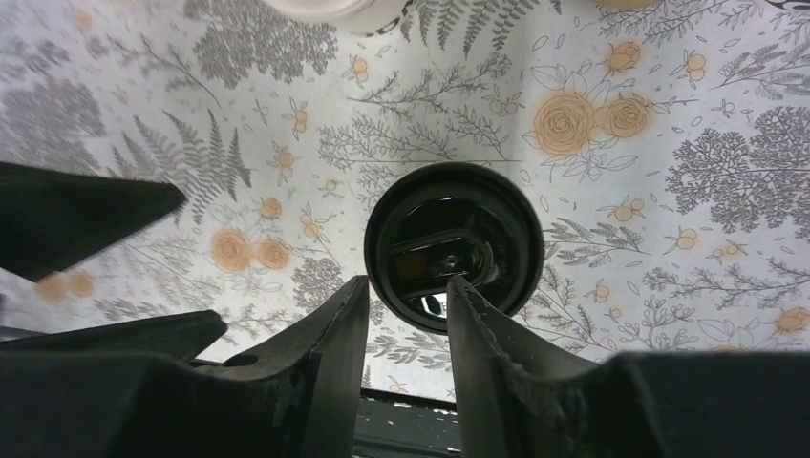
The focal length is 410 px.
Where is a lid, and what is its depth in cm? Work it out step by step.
Position in the image: (454, 226)
Edge pixels: (367, 269), (537, 221)
Size in the image = √((537 - 367)² + (269 - 221)²) = 177 px
True size ≈ 8.6 cm
Depth = focal length · true size / size in the image = 410 · 8.6 / 177 = 19.9 cm
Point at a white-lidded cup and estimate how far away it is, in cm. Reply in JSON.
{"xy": [378, 23], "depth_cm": 25.6}
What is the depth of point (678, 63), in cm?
26.9
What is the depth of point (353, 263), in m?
0.34
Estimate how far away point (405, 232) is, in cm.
19.6
